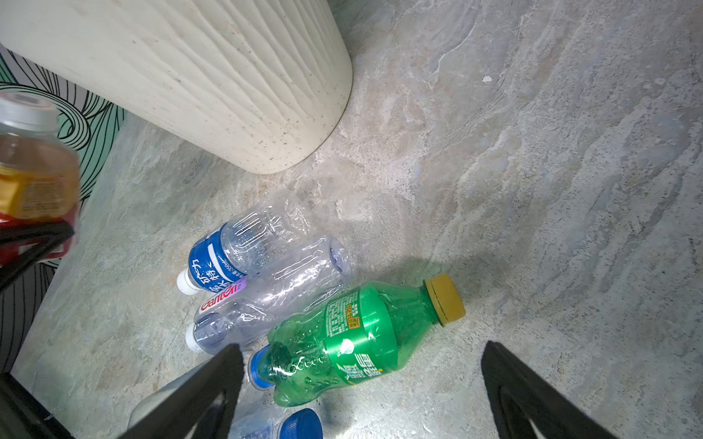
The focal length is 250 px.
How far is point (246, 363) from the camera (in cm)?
23.4
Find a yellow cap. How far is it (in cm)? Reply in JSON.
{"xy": [443, 291], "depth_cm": 16.7}
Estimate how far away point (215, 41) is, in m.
0.18
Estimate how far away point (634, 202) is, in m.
0.17
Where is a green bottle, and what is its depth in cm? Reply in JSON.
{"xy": [355, 339], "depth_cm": 16.4}
